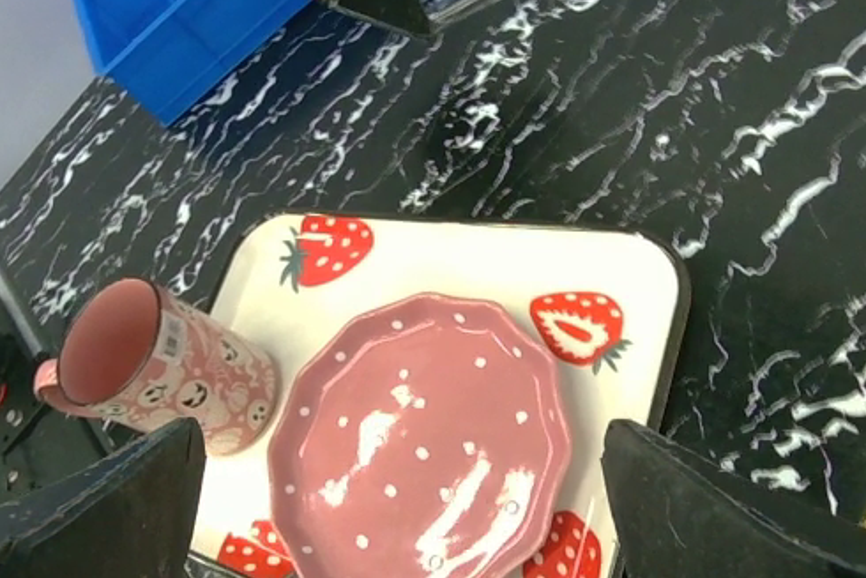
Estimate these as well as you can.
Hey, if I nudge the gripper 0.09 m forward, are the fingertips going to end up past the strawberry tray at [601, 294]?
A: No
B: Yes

A

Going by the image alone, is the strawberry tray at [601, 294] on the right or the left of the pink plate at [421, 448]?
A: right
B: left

A

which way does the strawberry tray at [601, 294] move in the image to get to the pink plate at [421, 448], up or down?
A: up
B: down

B

